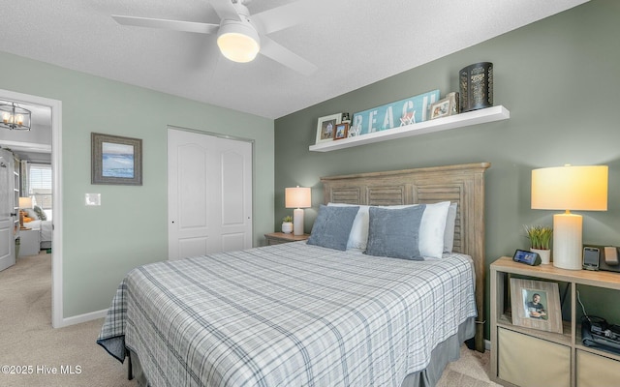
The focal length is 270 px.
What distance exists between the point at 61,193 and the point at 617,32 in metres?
4.63

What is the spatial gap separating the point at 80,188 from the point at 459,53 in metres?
3.88

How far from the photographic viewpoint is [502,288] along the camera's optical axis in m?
1.91

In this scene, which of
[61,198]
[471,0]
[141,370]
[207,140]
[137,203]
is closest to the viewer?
[141,370]

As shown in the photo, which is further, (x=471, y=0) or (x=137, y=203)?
(x=137, y=203)

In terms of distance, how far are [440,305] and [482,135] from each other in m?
1.51

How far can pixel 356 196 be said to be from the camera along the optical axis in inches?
121

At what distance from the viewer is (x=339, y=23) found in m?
2.02

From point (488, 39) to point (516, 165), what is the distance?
43.1 inches

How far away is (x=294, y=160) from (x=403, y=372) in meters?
3.14

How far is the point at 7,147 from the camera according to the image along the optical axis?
17.2 feet

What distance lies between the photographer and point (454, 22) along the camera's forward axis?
2.02m

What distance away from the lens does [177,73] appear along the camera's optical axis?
109 inches

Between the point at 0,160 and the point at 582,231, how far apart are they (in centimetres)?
768

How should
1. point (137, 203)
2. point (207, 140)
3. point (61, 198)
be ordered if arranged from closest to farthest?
point (61, 198)
point (137, 203)
point (207, 140)

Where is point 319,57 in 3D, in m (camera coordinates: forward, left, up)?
(2.48, -0.09, 1.26)

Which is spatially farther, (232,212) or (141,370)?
(232,212)

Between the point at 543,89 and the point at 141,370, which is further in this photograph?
the point at 543,89

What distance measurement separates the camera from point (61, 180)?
262 centimetres

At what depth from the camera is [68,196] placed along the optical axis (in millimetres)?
2660

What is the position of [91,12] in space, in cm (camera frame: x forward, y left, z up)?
(188, 153, 127)

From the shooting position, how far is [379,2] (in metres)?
1.80

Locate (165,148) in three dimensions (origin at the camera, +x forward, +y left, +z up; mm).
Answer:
(3291, 1773, 551)
